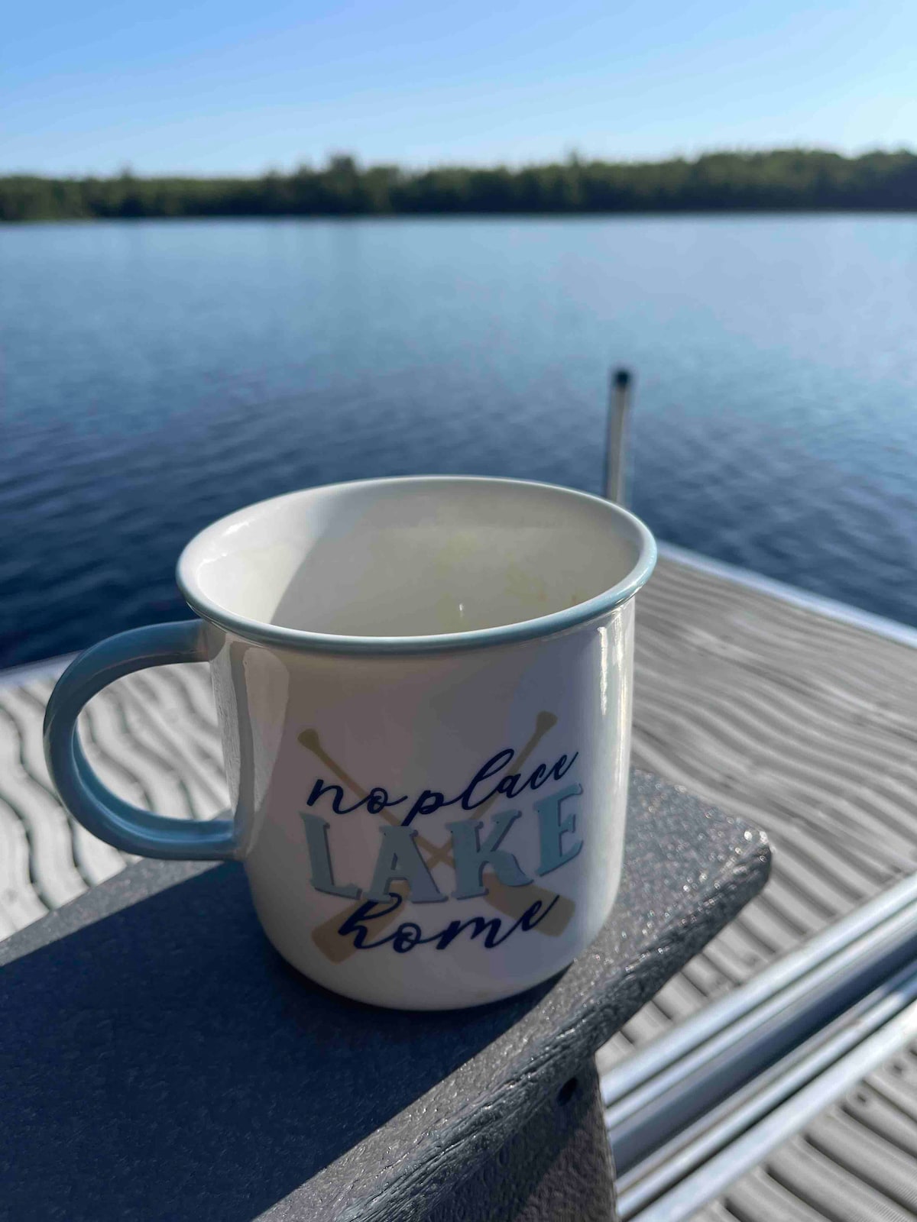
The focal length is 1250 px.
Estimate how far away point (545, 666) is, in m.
0.24
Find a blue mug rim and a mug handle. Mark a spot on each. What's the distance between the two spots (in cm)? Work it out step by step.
Blue mug rim: pixel (433, 641), depth ≈ 22.9 cm
Mug handle: pixel (83, 776), depth ≈ 27.3 cm
Offset across the image ≈ 8.3 cm
Depth offset = 27.3 − 22.9 = 4.4 cm
Total distance = √(offset across the image² + depth offset²) = √(8.3² + 4.4²) = 9.4 cm
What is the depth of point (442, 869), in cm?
24.9
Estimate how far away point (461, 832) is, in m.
0.25
